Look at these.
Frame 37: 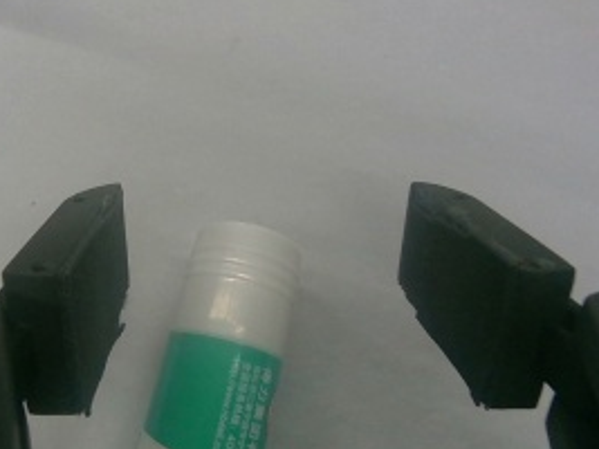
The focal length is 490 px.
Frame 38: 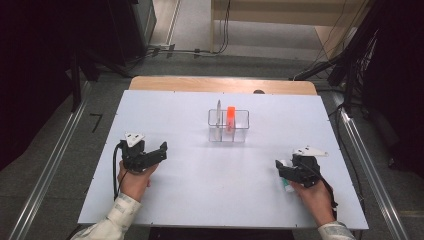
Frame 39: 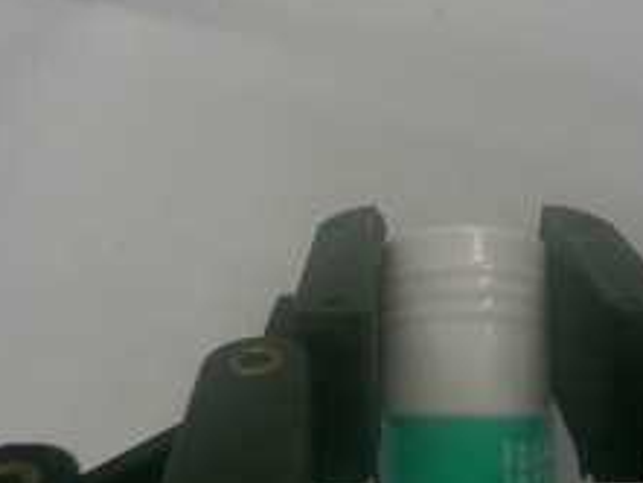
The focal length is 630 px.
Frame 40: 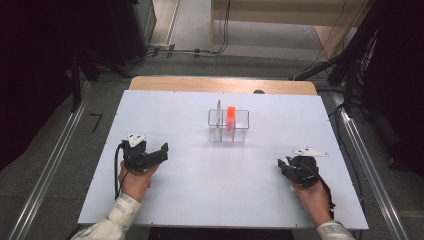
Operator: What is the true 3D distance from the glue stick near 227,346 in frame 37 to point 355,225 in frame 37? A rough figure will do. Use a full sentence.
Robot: The actual distance between the glue stick near 227,346 in frame 37 and point 355,225 in frame 37 is close to 2 inches.
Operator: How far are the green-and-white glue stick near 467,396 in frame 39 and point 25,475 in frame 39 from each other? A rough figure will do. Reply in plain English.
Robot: Straight-line distance, the green-and-white glue stick near 467,396 in frame 39 to point 25,475 in frame 39: 2 inches.
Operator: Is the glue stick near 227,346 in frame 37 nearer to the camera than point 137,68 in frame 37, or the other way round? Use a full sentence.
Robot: From the camera's viewpoint, the closer of point 137,68 in frame 37 and the glue stick near 227,346 in frame 37 is the glue stick near 227,346 in frame 37.
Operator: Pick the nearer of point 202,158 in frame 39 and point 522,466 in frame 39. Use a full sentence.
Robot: Of point 202,158 in frame 39 and point 522,466 in frame 39, nearest the camera position is point 522,466 in frame 39.
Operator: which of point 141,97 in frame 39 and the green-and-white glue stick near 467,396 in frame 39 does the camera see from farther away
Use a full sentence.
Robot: In terms of distance to the camera, between point 141,97 in frame 39 and the green-and-white glue stick near 467,396 in frame 39 the larger belongs to point 141,97 in frame 39.
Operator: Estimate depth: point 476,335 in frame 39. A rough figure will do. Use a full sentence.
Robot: The camera's distance to point 476,335 in frame 39 comes out to 3 inches.
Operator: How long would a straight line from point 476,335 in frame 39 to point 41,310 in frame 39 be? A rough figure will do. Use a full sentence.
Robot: The real-world distance between point 476,335 in frame 39 and point 41,310 in frame 39 is approximately 4 inches.
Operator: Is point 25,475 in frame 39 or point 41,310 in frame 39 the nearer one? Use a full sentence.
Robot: Of point 41,310 in frame 39 and point 25,475 in frame 39, the one nearer the lens is point 25,475 in frame 39.
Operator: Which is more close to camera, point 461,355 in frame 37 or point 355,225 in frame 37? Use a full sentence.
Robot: Weighing point 461,355 in frame 37 against point 355,225 in frame 37 for camera distance, the nearer is point 461,355 in frame 37.
